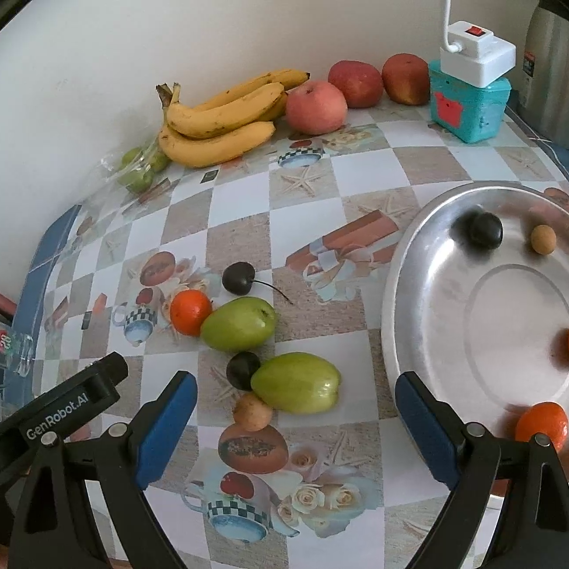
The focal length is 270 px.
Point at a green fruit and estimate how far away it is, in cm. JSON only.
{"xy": [296, 382], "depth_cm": 14.5}
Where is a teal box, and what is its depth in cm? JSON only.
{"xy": [471, 111], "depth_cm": 17.8}
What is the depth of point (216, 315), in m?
0.18
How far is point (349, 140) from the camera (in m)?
0.26
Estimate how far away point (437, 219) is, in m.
0.17
